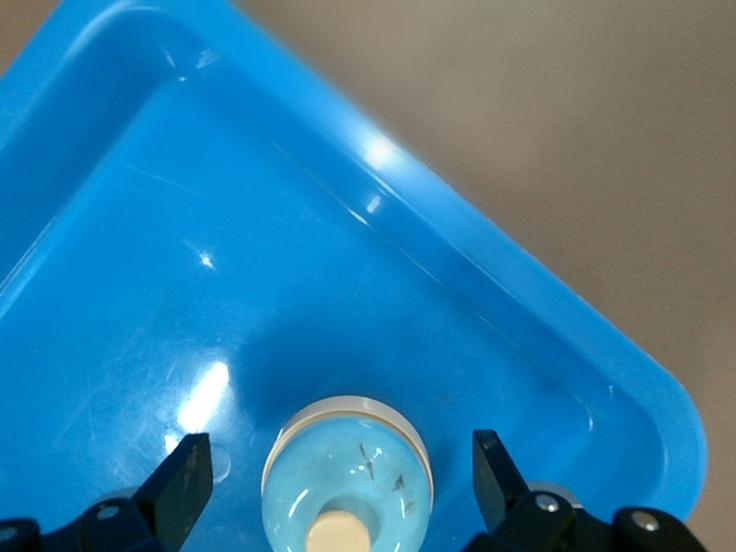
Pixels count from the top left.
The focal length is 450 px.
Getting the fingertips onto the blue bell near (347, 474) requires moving 0 cm right, 0 cm down and 2 cm back.
